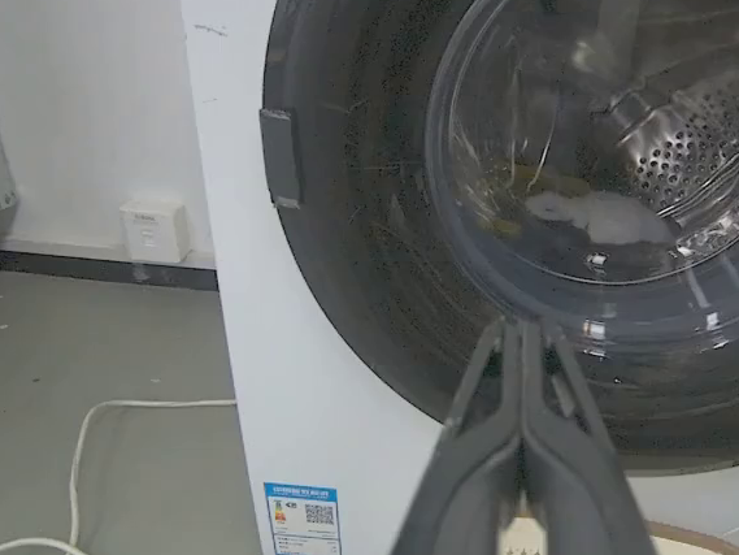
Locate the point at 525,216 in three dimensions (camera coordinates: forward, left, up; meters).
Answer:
(0.479, -0.117, 0.047)

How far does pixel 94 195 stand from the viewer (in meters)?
1.20

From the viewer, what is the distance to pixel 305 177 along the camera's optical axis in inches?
16.95

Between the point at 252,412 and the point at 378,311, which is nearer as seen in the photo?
the point at 378,311

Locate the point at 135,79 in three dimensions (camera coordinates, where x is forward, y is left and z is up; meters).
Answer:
(1.075, 0.344, 0.297)

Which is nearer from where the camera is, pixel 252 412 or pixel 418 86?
pixel 418 86

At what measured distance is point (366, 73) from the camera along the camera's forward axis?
40.5 centimetres

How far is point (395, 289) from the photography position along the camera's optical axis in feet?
1.51

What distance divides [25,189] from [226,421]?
59.3cm

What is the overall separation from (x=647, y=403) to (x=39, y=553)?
66.3 centimetres

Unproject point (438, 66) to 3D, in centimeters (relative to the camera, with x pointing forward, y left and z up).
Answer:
(41.7, -4.4, 13.6)

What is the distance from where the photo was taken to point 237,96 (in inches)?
17.46

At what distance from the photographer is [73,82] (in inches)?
43.48

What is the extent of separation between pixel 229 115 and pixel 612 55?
0.839 feet

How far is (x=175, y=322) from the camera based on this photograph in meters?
1.15

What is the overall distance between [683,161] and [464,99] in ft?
0.55

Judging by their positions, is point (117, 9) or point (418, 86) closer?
point (418, 86)

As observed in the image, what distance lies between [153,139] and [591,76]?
0.85 metres

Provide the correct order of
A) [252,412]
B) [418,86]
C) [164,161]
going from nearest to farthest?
[418,86], [252,412], [164,161]

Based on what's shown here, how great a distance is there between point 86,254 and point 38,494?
52.8 centimetres

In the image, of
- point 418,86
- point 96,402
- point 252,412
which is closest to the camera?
point 418,86

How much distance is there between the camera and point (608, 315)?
48.1 centimetres

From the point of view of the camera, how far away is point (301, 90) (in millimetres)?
406
